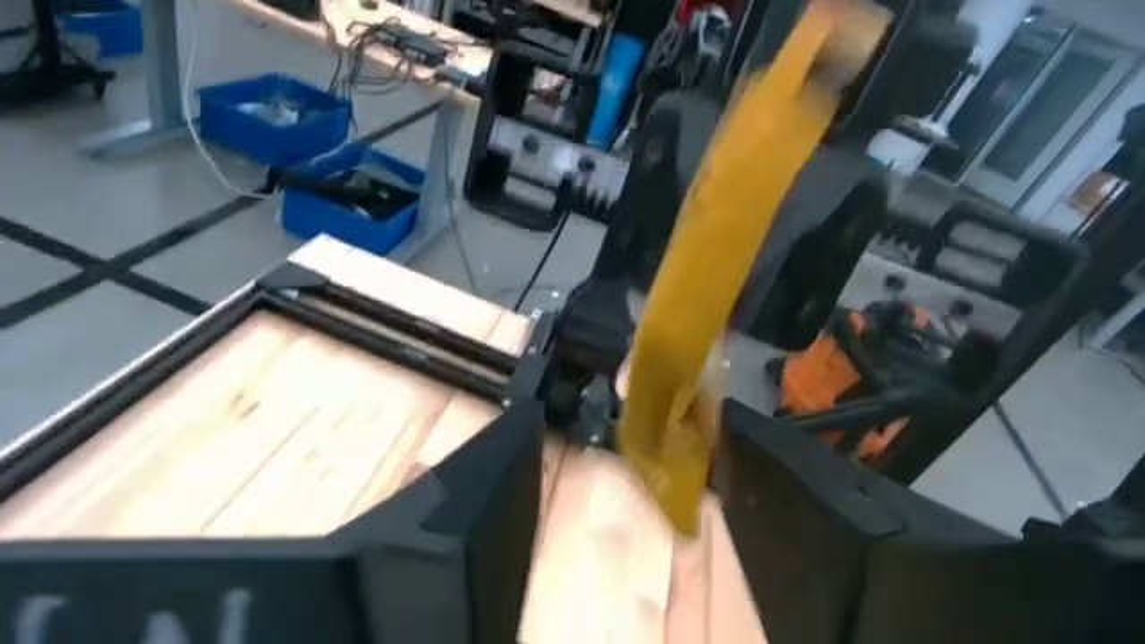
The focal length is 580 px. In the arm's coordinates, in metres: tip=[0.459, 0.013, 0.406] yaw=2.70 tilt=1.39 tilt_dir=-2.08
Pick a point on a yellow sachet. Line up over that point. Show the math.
Yellow sachet: pixel (725, 285)
Where the gripper would land: (631, 428)
Gap right in the picture ~ 0.004 m
Gap up in the picture ~ 0.002 m
Picture right, in the arm's axes = (cos(yaw), sin(yaw)) = (cos(2.70), sin(2.70)) = (-0.904, 0.427)
Picture up, in the arm's axes = (-sin(yaw), cos(yaw)) = (-0.427, -0.904)
Move = gap right * picture right + gap up * picture up = 0.004 * (-0.904, 0.427) + 0.002 * (-0.427, -0.904) = (-0.004, 0.000) m
New position = tip + move = (0.459, 0.013) + (-0.004, 0.000) = (0.455, 0.013) m
Length of the move = sqrt((-0.004)**2 + 0.000**2) = 0.004 m
Lined up already (within 0.02 m)? 0.004 < 0.02, so yes
